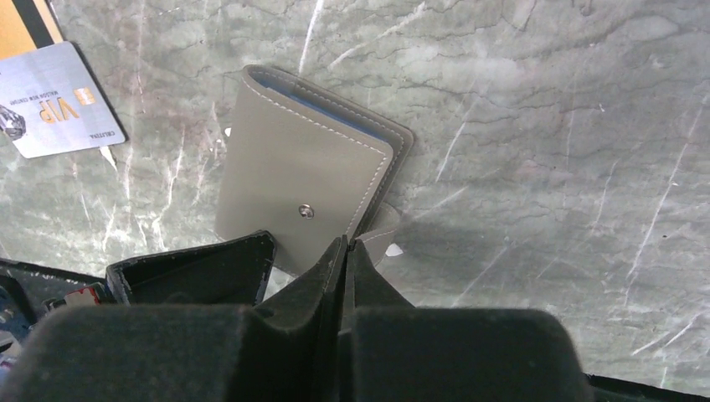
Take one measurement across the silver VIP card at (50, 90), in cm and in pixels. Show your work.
Real size ≈ 5.8 cm
Edges: (39, 49), (67, 151)
Size in the image = √((67 - 39)² + (151 - 49)²) = 106 px
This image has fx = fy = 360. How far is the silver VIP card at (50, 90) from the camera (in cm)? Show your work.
Depth = focal length × real size / size in the image = 360 × 5.8 / 106 = 19.7 cm
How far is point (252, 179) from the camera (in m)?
0.177
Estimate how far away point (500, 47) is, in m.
0.139
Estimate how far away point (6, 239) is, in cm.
28.5
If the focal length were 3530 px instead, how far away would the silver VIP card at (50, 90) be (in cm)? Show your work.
Depth = focal length × real size / size in the image = 3530 × 5.8 / 106 = 193.2 cm
